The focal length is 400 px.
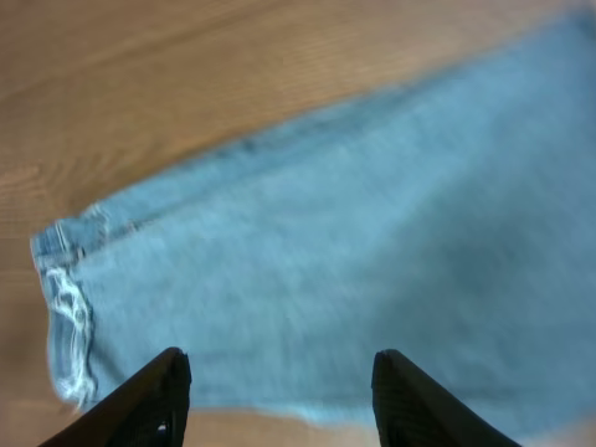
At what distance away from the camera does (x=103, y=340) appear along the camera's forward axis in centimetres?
35.7

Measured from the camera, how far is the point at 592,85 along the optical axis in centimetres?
23.4

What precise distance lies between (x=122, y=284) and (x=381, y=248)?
233 mm

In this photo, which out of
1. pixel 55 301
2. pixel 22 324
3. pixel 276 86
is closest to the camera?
pixel 276 86

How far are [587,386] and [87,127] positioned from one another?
463 millimetres

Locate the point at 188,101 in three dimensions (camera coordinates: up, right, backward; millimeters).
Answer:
(107, -96, -348)

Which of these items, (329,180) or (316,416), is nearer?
(329,180)

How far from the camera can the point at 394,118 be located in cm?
27.9

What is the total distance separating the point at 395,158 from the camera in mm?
281

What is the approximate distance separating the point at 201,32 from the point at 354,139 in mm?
164

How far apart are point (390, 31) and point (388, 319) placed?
0.659 ft

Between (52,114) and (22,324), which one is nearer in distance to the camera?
(52,114)

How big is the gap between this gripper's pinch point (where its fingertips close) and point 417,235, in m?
0.206

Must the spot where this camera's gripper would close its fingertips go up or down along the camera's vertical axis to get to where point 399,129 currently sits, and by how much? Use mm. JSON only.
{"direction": "up", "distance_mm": 99}

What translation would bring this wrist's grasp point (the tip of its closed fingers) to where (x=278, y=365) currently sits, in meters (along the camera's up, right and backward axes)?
(-0.084, -0.012, -0.240)

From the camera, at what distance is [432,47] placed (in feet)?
0.870

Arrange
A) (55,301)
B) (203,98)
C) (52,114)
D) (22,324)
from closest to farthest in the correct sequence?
(203,98)
(55,301)
(52,114)
(22,324)

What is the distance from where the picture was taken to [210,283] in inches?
13.81

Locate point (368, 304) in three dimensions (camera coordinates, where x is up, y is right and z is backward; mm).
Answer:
(-60, 51, -300)

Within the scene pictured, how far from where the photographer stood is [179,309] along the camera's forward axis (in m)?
0.353

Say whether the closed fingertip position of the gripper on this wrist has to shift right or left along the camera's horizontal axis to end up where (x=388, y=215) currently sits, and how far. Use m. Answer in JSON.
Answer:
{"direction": "right", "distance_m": 0.068}

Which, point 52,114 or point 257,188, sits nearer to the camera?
point 257,188

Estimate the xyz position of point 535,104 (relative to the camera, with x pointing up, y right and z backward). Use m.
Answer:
(0.071, 0.142, -0.245)

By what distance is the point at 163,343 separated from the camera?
0.351m

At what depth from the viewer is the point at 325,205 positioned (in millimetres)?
305

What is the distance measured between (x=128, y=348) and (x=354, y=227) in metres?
0.229

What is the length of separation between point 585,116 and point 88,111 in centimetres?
41.5
